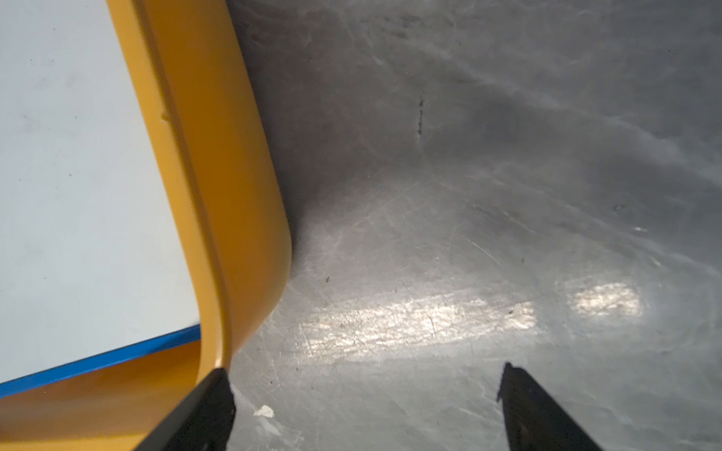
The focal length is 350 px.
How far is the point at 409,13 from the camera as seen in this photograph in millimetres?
133

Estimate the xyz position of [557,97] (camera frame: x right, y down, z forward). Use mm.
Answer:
(72, -44, 124)

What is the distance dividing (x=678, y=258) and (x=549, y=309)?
47mm

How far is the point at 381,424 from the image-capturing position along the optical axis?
0.610ft

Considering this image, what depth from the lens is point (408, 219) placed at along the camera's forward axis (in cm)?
15.4

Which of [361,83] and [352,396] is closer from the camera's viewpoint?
[361,83]

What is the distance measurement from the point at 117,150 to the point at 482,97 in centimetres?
15.3

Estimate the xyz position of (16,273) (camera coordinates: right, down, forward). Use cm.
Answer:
(-16.4, 2.0, 17.4)

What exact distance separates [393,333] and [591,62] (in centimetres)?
13.1

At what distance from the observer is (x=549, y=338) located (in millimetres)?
147

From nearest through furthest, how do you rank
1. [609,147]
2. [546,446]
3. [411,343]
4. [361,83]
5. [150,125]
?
[546,446]
[150,125]
[609,147]
[361,83]
[411,343]

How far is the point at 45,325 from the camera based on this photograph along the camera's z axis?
17.4 centimetres

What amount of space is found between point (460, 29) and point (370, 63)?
0.123ft

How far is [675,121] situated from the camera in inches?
4.50

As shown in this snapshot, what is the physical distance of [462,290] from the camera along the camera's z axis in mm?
154

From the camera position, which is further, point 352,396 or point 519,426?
point 352,396

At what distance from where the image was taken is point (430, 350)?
0.17 m

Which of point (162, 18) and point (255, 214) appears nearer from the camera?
point (162, 18)

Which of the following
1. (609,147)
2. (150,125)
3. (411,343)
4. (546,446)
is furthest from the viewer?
(411,343)

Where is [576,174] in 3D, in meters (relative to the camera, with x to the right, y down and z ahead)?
(0.080, -0.018, 0.128)

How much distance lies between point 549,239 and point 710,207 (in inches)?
2.01

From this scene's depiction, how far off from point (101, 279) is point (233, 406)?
10.3 centimetres

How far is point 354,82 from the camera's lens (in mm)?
147
